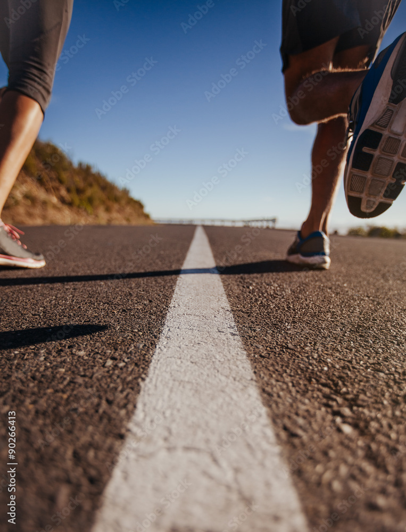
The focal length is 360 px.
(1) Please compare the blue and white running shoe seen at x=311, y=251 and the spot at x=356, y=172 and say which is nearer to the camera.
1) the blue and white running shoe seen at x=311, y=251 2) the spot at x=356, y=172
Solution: 2
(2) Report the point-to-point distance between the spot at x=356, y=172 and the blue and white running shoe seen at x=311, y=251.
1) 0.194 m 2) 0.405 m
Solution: 2
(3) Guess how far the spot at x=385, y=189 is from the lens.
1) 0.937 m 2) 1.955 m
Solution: 1
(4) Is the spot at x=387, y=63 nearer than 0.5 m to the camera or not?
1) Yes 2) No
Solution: 2
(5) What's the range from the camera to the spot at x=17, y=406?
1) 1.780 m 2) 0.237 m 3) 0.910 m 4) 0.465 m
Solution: 4
